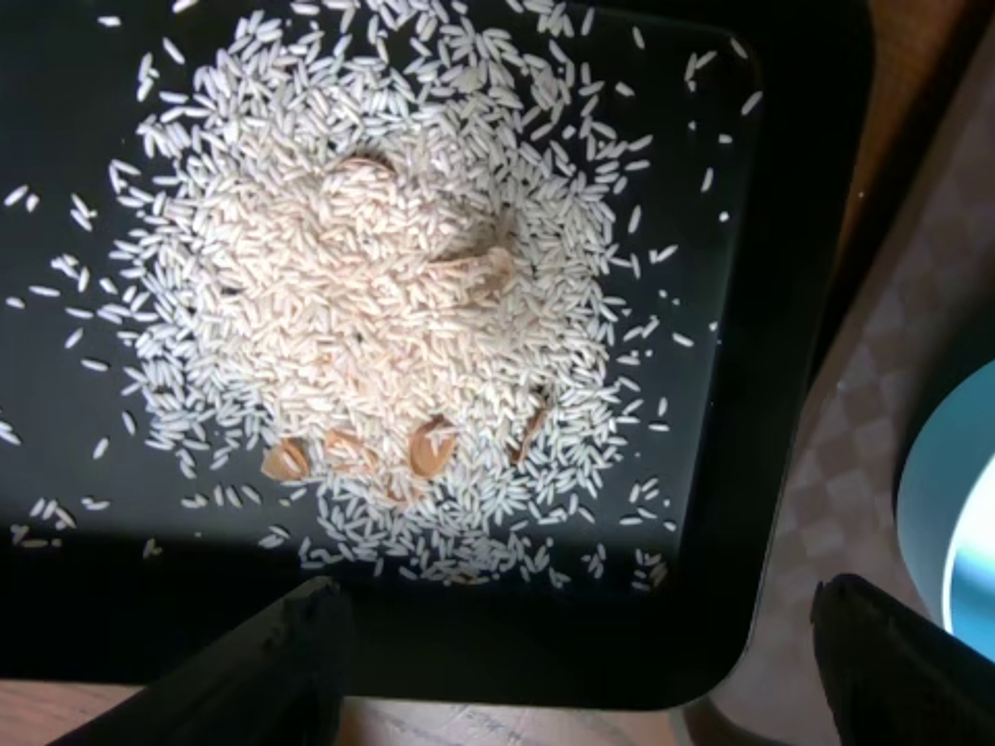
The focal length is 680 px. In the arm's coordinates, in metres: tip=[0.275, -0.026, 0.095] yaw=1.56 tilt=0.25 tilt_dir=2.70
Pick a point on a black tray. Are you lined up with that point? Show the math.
Black tray: pixel (83, 612)
Where the gripper would land: (539, 415)
Error right in the picture ≈ -0.124 m
Error up in the picture ≈ -0.050 m
Picture right, in the arm's axes = (cos(yaw), sin(yaw)) = (cos(1.56), sin(1.56)) = (0.011, 1.000)
Picture up, in the arm's axes = (-sin(yaw), cos(yaw)) = (-1.000, 0.011)
Move = error right × picture right + error up × picture up = -0.124 × (0.011, 1.000) + (-0.050) × (-1.000, 0.011) = (0.049, -0.125) m
New position = tip + move = (0.275, -0.026) + (0.049, -0.125) = (0.324, -0.151) m
Distance to move = √(0.049² + (-0.125)²) = 0.134 m
Lined up (within 0.02 m)? 0.134 ≥ 0.02, so no
